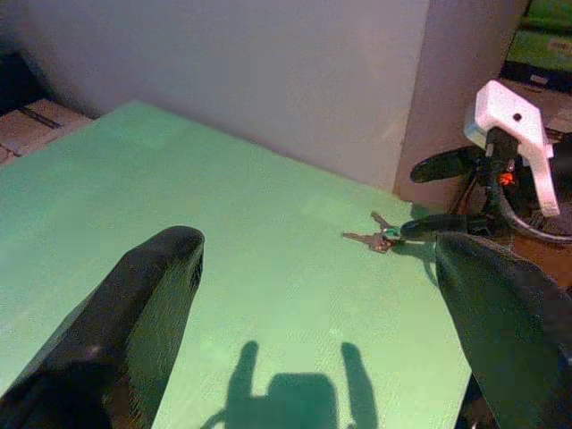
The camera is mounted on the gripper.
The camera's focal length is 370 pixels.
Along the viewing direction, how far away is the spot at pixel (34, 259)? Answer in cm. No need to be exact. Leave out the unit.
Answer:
36
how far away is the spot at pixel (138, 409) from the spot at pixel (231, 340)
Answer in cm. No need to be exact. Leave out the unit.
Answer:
24
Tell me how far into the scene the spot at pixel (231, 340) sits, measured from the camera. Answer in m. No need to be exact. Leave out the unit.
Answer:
0.30
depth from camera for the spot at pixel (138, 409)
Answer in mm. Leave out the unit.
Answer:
67
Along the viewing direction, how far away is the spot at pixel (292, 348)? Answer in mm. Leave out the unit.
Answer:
294
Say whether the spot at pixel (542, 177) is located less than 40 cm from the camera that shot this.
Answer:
yes
